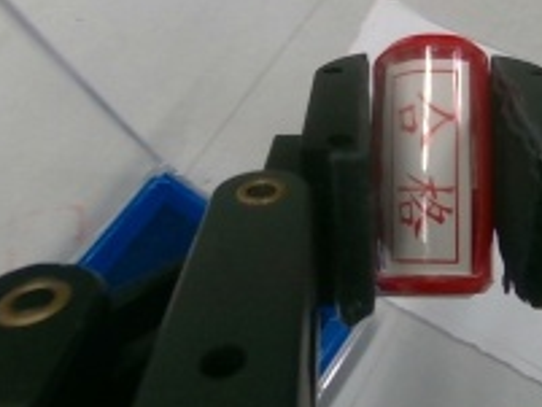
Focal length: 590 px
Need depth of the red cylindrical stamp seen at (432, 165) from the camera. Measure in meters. 0.100 m
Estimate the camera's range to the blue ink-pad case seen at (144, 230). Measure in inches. 7.9 in
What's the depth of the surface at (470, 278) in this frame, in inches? 3.9 in
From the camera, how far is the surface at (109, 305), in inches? 2.8 in
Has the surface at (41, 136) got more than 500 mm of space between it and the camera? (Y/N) N
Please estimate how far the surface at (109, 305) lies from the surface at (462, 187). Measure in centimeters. 6.0 cm
